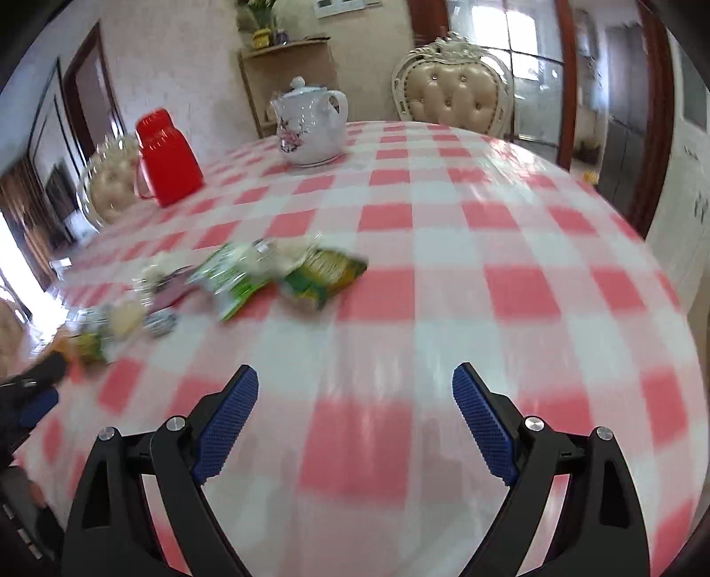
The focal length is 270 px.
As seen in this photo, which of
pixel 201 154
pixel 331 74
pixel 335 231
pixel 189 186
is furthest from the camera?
pixel 201 154

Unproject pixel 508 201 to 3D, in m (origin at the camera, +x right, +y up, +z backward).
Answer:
(0.179, 0.109, -0.271)

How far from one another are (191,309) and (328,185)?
25.0 cm

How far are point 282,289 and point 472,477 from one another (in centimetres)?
17.6

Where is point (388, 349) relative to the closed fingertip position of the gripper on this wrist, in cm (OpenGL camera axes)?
(1.9, 0.3, -3.7)

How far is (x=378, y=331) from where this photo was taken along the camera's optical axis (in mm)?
177

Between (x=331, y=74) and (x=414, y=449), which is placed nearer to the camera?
(x=414, y=449)

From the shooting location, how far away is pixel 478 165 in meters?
0.359

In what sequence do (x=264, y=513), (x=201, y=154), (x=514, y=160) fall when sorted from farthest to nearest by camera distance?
(x=201, y=154) → (x=514, y=160) → (x=264, y=513)

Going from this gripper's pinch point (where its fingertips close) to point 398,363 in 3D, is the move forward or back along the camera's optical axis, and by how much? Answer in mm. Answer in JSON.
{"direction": "forward", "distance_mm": 28}

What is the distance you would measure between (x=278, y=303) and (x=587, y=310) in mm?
244

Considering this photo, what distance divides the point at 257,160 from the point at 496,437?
2.304 ft

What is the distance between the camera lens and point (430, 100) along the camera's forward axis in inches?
35.98

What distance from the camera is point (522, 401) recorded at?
123 mm

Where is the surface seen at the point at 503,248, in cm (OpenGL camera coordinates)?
(13.0, 4.1, -21.4)

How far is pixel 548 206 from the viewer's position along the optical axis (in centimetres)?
25.6

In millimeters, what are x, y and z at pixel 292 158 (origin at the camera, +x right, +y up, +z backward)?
(-112, 240, -429)

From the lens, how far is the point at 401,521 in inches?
3.69

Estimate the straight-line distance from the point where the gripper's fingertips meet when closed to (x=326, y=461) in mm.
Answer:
52

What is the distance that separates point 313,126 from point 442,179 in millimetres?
230

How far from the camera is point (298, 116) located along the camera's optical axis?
0.378 m

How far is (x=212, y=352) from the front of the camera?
0.608ft

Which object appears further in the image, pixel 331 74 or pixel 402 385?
pixel 331 74

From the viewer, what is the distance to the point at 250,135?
1.029 meters

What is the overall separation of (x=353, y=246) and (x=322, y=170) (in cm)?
24.3

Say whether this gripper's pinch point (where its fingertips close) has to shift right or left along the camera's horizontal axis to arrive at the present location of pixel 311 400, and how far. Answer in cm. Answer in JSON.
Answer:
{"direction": "left", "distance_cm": 2.7}

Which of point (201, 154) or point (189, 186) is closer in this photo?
point (189, 186)
